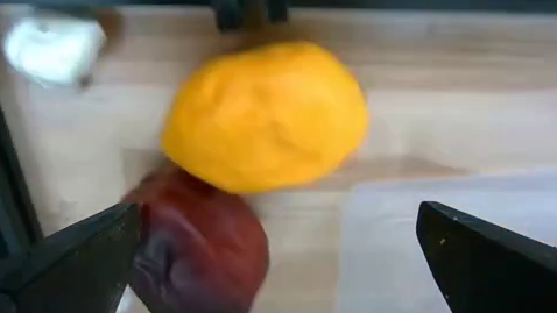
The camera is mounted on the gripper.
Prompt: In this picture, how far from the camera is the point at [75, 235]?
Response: 7.8 centimeters from the camera.

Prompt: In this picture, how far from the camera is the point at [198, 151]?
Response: 12.9 centimeters from the camera.

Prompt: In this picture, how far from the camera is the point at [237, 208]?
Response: 16.4 centimeters from the camera.

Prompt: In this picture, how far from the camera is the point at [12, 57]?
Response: 12.5 centimeters from the camera.

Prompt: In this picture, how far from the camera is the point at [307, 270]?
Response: 23.1 centimeters from the camera.

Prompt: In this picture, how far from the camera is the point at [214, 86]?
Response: 12.2 centimeters from the camera.

